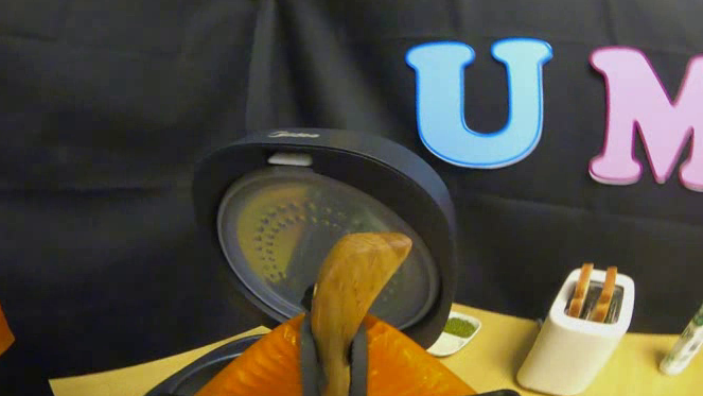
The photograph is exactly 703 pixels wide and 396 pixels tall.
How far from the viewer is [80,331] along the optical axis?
0.723m

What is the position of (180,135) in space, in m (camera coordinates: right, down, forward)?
(-0.558, -0.222, 0.993)

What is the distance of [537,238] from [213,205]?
2.111ft

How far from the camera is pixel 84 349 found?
2.356ft

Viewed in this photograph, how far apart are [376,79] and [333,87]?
0.118 meters

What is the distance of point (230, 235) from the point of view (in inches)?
12.40

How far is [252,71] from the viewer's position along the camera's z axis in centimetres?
96.2

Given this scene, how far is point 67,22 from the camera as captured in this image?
0.573m

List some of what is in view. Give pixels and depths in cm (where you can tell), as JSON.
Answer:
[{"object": "lid", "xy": [286, 182], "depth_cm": 25.2}, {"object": "white bottle", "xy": [697, 325]}, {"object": "spoon", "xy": [356, 277], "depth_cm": 12.1}, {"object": "white chopstick holder", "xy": [573, 346], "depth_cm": 34.7}]

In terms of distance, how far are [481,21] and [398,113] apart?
31.8 cm

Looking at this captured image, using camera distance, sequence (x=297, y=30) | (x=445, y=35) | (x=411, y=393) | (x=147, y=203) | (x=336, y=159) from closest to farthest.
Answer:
(x=411, y=393) < (x=336, y=159) < (x=445, y=35) < (x=297, y=30) < (x=147, y=203)

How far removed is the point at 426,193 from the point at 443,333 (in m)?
0.458

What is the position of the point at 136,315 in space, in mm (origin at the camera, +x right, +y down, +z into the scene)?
(-703, 473, 906)

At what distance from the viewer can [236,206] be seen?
28.9 centimetres

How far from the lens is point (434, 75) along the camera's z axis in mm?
703

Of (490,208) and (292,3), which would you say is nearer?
(490,208)

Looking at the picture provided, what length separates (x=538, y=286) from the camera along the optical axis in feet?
2.161

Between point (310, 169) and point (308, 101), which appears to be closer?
point (310, 169)
